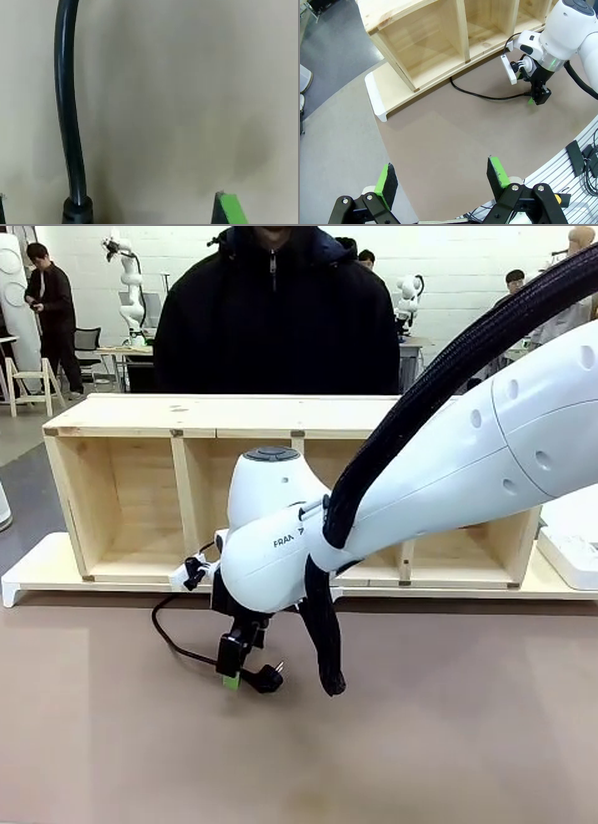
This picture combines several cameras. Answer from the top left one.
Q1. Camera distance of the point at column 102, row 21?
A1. Around 15.1 cm.

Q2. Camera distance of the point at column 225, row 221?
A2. Around 12.1 cm.

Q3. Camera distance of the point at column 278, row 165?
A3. Around 17.2 cm.

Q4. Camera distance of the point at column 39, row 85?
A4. Around 15.5 cm.

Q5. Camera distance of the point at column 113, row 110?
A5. Around 16.0 cm.

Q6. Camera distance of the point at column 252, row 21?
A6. Around 15.6 cm.

